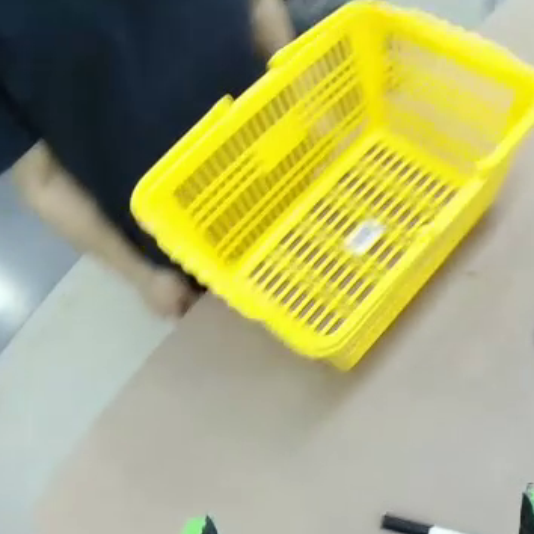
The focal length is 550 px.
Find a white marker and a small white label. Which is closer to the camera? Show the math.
White marker: pixel (395, 524), depth ≈ 52.6 cm
Small white label: pixel (370, 230), depth ≈ 63.7 cm
Compare the depths: 52.6 < 63.7
Closer: white marker
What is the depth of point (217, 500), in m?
0.57
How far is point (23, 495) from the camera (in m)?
1.54
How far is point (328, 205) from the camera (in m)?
0.66
